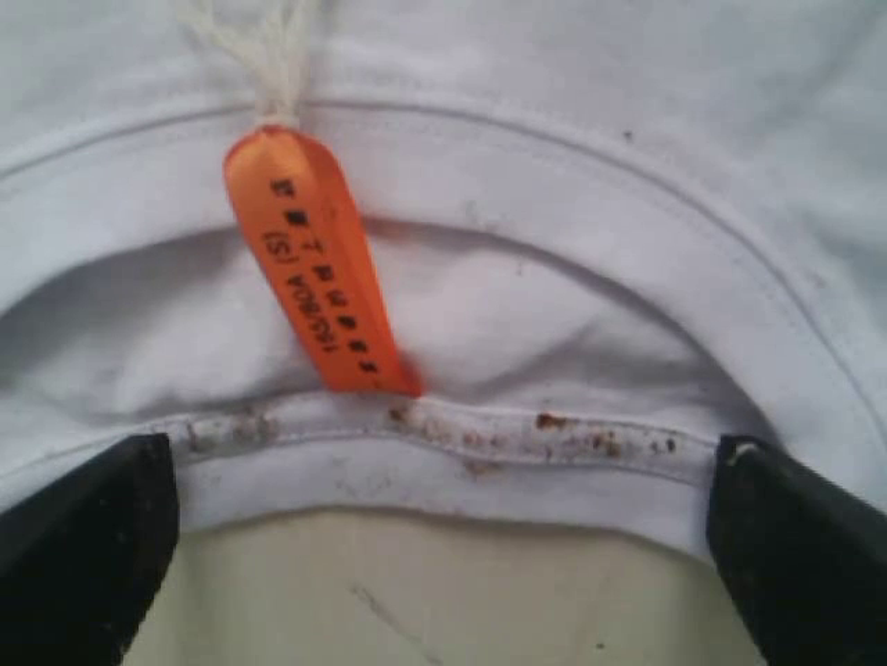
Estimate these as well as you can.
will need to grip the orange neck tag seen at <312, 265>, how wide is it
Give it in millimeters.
16 mm
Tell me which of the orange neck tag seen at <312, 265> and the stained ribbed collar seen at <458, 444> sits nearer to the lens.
the orange neck tag
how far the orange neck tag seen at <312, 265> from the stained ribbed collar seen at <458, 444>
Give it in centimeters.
4.6 cm
